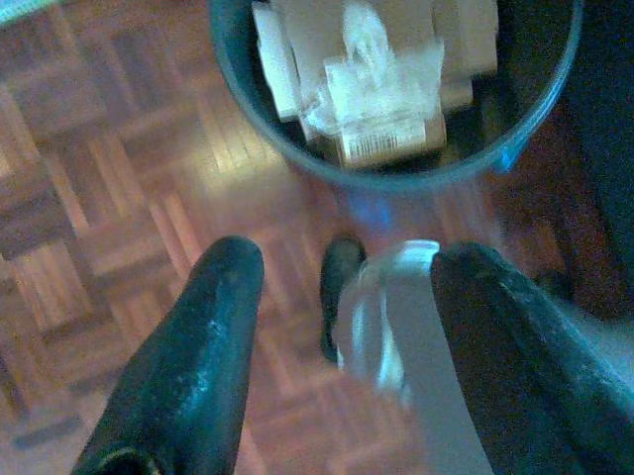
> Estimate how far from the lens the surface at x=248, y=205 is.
63.0 cm
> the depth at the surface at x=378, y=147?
44.8 cm
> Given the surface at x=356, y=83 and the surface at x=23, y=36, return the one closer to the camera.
the surface at x=356, y=83
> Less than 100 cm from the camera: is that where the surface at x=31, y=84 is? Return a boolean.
true
